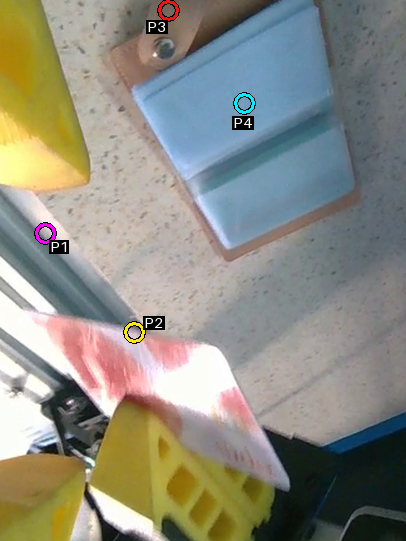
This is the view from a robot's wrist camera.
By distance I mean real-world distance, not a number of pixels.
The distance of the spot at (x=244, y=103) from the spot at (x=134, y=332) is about 18 centimeters.
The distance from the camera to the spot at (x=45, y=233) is 31 centimeters.
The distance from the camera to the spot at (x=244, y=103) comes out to 26 centimeters.
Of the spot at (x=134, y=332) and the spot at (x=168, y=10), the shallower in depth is the spot at (x=134, y=332).
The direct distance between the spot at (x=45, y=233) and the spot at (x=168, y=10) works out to 15 centimeters.
